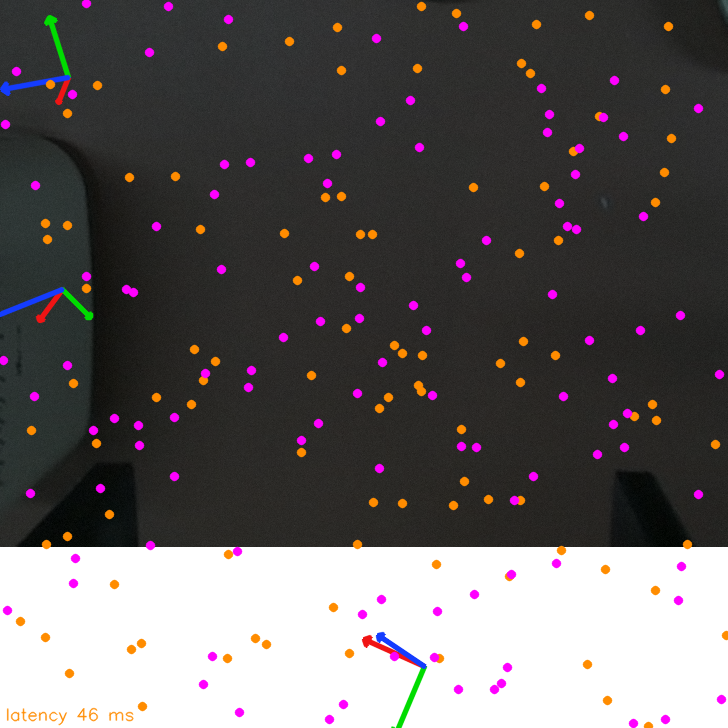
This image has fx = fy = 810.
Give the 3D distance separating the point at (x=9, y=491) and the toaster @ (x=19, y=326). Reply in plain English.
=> Measured point to point, the point at (x=9, y=491) and the toaster @ (x=19, y=326) are 10.3 cm apart.
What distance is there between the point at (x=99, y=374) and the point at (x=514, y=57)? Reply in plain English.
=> The segment joining the point at (x=99, y=374) and the point at (x=514, y=57) has a length of 39.6 cm.
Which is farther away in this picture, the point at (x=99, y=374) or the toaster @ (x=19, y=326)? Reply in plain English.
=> Between the point at (x=99, y=374) and the toaster @ (x=19, y=326), the object deeper in the scene is the point at (x=99, y=374).
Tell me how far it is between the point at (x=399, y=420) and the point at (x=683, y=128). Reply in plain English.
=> The direct distance between the point at (x=399, y=420) and the point at (x=683, y=128) works out to 30.3 cm.
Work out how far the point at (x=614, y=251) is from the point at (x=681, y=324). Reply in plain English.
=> The direct distance between the point at (x=614, y=251) and the point at (x=681, y=324) works out to 7.5 cm.
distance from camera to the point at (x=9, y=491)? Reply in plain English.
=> The distance between the lens and the point at (x=9, y=491) is 52.8 cm.
